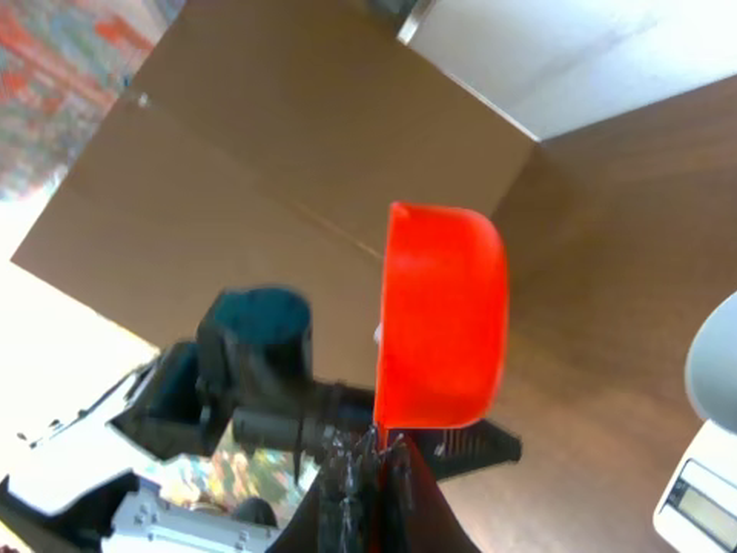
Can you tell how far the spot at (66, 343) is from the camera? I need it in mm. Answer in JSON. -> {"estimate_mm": 1837}
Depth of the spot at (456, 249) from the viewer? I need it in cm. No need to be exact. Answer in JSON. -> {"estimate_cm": 10}
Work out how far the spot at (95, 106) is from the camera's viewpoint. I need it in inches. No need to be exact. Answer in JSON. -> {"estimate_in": 70}
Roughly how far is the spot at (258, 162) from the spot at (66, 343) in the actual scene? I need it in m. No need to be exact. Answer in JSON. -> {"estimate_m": 1.32}
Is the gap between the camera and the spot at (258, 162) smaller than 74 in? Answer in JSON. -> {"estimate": true}
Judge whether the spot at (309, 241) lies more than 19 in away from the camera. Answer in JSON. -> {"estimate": true}
